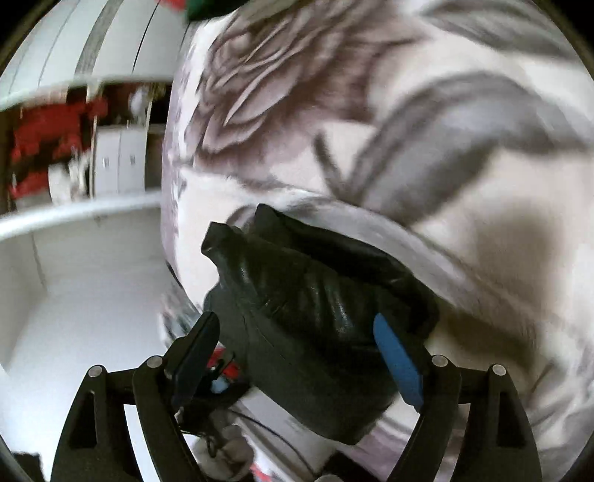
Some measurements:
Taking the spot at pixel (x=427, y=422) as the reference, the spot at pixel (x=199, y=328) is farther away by 5.2 centimeters.
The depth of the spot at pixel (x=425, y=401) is 4.9 centimeters.
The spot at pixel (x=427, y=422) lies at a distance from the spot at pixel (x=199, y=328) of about 9.5 centimeters.
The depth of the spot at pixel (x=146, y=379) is 5.4 centimeters.
